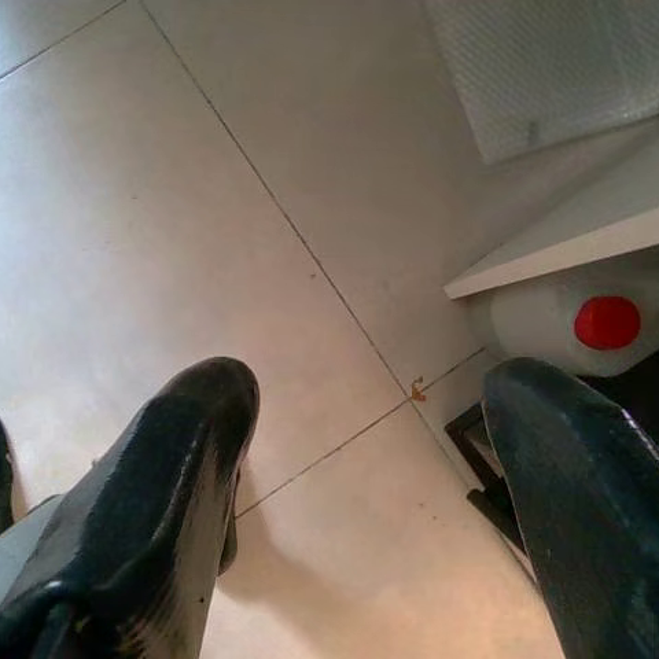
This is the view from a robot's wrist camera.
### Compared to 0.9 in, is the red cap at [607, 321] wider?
yes

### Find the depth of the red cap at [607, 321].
0.475 m

